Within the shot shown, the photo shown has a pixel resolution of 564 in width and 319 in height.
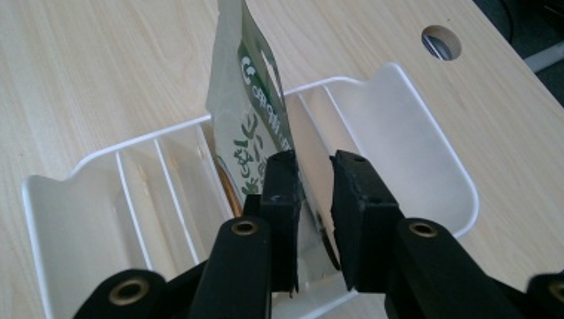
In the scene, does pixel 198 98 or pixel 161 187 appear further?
pixel 198 98

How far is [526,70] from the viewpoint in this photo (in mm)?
369

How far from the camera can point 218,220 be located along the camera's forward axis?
0.849 feet

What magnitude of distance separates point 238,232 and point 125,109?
254mm

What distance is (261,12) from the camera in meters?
0.339

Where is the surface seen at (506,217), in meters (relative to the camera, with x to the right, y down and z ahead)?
(0.212, 0.054, 0.302)

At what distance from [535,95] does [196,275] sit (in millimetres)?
431

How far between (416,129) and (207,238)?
17.6 centimetres

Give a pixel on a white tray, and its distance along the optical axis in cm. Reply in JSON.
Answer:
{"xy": [444, 160], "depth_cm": 21.4}

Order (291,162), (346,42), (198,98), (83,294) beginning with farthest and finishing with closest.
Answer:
(346,42)
(198,98)
(83,294)
(291,162)

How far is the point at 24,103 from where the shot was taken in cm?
26.9

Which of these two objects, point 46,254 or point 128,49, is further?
point 128,49

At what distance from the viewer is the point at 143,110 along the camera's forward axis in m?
0.283

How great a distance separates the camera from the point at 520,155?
0.328 m

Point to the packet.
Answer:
(254, 116)

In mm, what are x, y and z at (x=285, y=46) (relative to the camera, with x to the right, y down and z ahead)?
(4, -116, 329)

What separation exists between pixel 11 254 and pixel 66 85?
0.465 ft

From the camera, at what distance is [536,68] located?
1235 mm

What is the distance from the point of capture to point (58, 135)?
0.265 m
